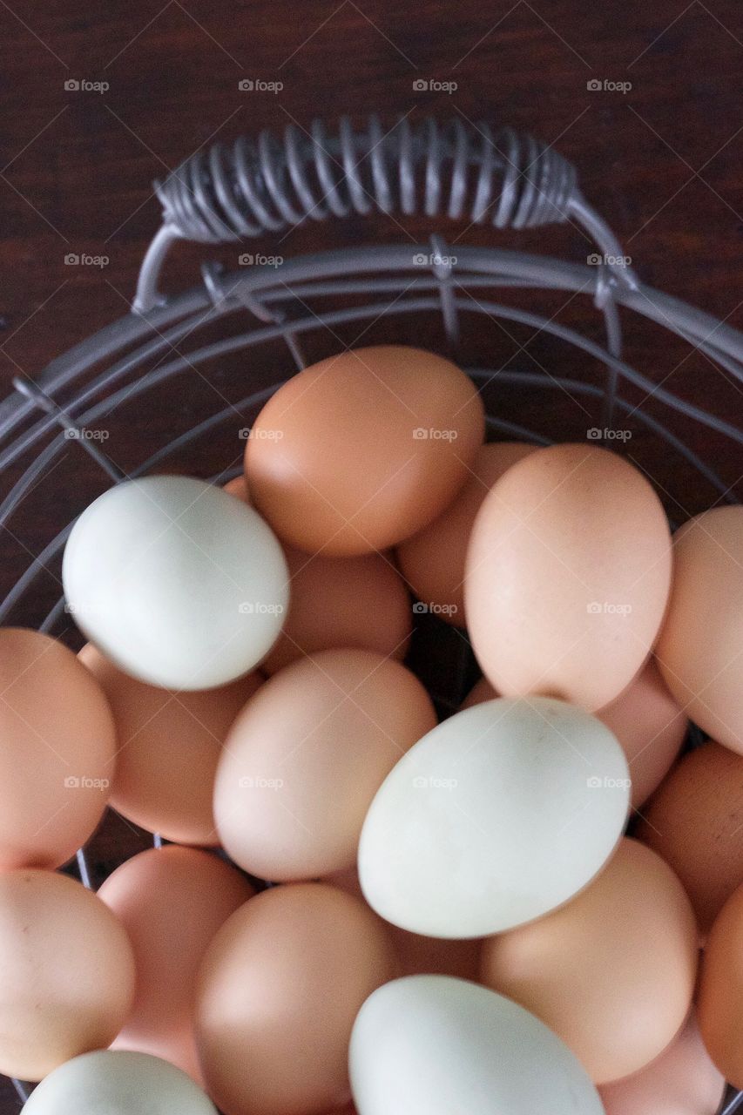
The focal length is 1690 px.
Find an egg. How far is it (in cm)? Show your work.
Position in the image: (495, 817)
Opposite edges: (368, 900), (615, 739)
Size in pixels = sqrt((615 - 368)^2 + (900 - 739)^2) = 295 px
Real size: about 5.7 cm
Depth = focal length * real size / size in pixels = 1690 * 5.7 / 295 = 32.7 cm
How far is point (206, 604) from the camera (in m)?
0.343
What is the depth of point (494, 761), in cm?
32.8
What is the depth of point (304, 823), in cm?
34.3
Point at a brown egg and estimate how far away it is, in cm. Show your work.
Position in the image: (567, 577)
Opposite edges: (551, 695), (584, 445)
Size in pixels = sqrt((584 - 551)^2 + (695 - 445)^2) = 252 px
Real size: about 5.1 cm
Depth = focal length * real size / size in pixels = 1690 * 5.1 / 252 = 34.2 cm
